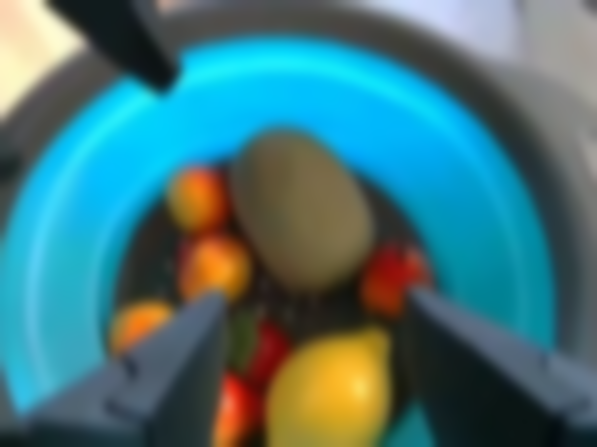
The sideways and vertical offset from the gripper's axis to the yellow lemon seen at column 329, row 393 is 0.3 in right and 2.5 in down.
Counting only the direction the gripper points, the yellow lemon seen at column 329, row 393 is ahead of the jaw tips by 1.9 in.
